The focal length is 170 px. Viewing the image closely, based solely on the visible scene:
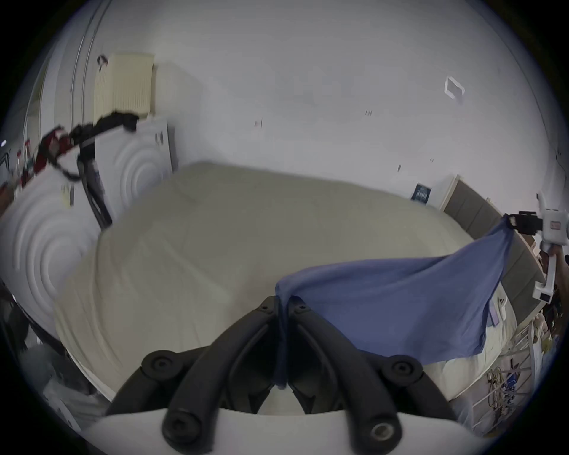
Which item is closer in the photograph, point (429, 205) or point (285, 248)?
point (285, 248)

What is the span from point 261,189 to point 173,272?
0.51m

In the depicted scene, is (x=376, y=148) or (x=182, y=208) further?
(x=376, y=148)

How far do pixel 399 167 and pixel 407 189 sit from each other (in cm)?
19.1

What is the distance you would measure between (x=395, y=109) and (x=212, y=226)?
118.4cm

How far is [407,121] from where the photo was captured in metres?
0.74

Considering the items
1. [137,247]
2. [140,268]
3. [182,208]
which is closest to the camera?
[140,268]

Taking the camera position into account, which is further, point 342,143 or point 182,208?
point 342,143

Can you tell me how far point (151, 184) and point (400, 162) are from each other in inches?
62.83

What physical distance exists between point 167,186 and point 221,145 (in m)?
0.48

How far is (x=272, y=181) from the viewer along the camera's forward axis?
821mm

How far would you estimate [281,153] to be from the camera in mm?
978

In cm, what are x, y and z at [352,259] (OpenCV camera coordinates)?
(20.0, 9.2, 47.0)

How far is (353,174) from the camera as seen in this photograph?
101.8 cm

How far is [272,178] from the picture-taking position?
0.85m

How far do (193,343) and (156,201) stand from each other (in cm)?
58.3

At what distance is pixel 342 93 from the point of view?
0.72 metres

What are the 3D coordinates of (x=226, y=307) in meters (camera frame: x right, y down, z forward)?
(-0.123, 0.168, 0.317)

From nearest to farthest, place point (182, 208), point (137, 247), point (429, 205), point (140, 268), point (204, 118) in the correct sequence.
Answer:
point (140, 268) < point (137, 247) < point (182, 208) < point (204, 118) < point (429, 205)

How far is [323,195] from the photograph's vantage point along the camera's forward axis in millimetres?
770

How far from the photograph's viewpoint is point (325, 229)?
0.56m

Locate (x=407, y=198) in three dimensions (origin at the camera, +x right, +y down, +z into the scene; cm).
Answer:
(91.6, -22.4, 103.6)

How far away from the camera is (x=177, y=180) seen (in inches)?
28.25
